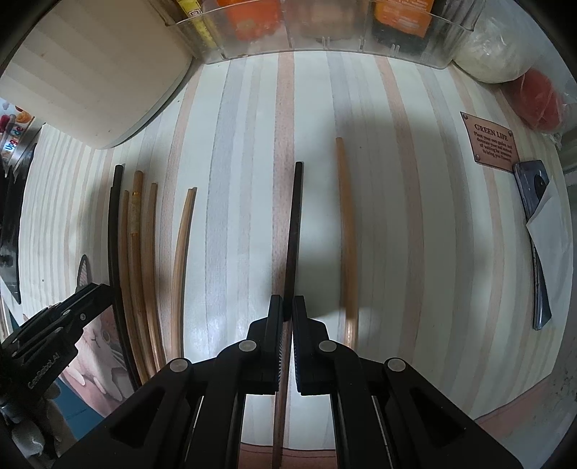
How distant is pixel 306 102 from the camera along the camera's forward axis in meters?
0.130

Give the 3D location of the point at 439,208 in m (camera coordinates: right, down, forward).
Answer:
(0.097, -0.024, 0.116)

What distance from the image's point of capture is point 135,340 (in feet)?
0.456

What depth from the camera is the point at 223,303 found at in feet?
0.428

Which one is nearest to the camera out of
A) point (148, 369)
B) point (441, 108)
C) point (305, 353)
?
point (305, 353)

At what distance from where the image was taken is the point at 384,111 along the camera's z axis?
0.123m

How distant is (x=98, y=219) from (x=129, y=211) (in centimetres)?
4.9

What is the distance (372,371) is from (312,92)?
165mm

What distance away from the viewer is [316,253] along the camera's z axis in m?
0.125

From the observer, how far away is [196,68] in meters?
0.143

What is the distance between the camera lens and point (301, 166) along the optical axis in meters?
0.127

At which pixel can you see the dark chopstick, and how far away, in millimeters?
(294,231), 126 millimeters

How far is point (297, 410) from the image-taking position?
4.81 inches

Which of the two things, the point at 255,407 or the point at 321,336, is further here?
the point at 255,407

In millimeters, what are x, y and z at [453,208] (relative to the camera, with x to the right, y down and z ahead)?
(109, -24, 115)

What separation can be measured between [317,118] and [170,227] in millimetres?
123

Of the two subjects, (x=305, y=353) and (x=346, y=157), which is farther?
(x=346, y=157)

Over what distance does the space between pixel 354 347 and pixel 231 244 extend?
9.6 cm
